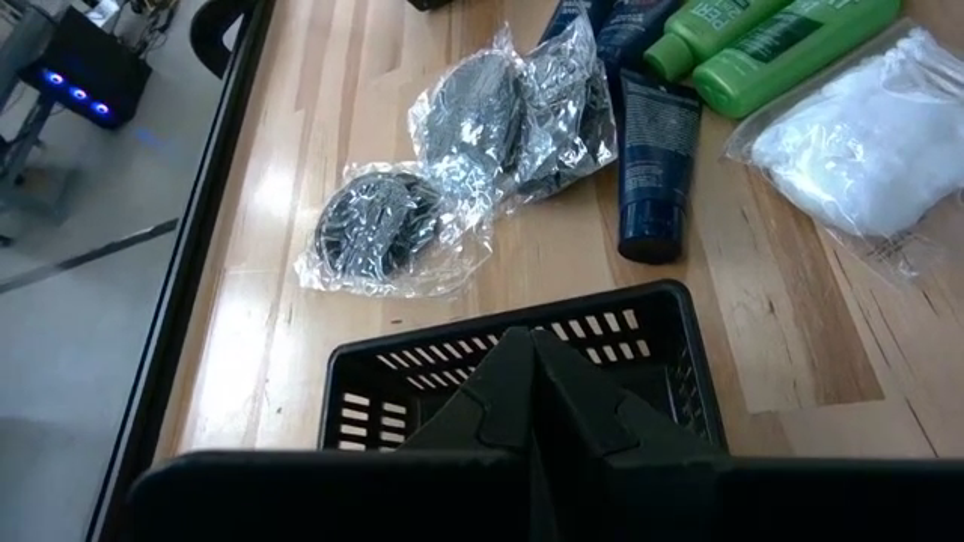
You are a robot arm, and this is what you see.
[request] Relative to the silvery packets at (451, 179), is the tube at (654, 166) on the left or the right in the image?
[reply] Right.
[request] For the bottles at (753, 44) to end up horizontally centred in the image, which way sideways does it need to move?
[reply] Left.
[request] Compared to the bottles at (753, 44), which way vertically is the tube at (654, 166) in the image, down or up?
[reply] Down.
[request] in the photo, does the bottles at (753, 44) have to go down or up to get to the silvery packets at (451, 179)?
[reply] Down.
